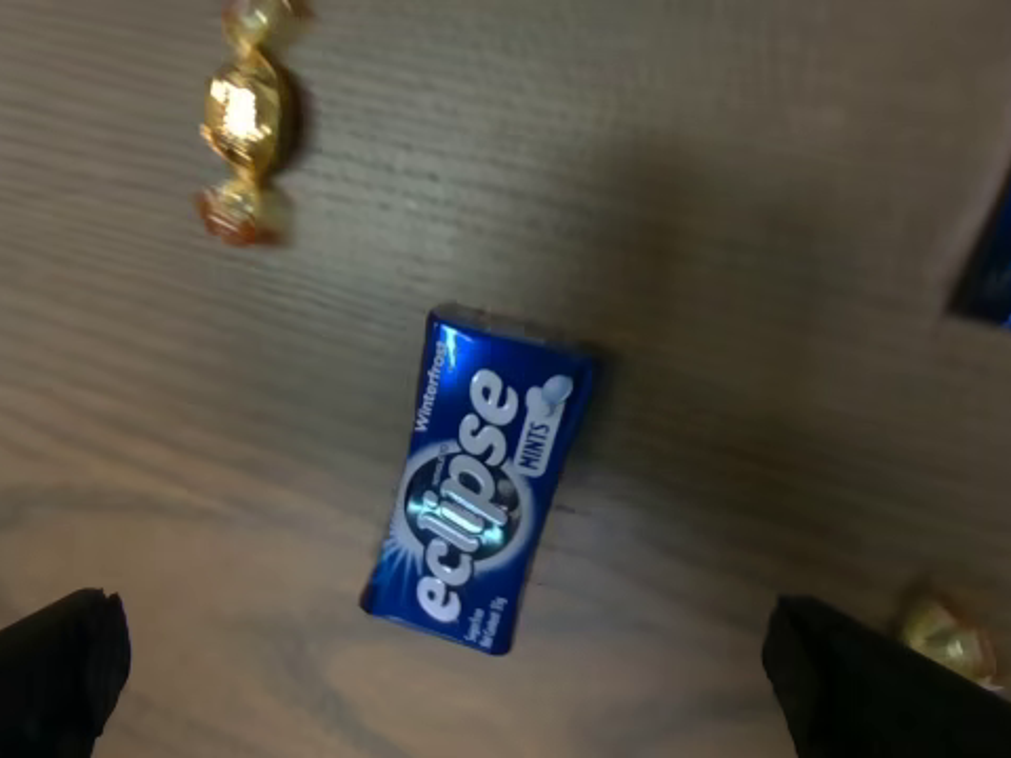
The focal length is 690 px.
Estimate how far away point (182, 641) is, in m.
0.201
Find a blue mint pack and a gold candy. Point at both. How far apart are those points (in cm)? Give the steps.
Blue mint pack: at (479, 512), depth ~ 15.1 cm
Gold candy: at (245, 123), depth ~ 15.2 cm
Difference across the image ~ 10.0 cm
Depth difference = 15.2 - 15.1 = 0.1 cm
Straight-line distance = sqrt(difference across the image**2 + depth difference**2) = sqrt(10.0**2 + 0.1**2) = 10.0 cm
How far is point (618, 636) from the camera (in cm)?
17.8
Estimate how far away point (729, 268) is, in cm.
15.4
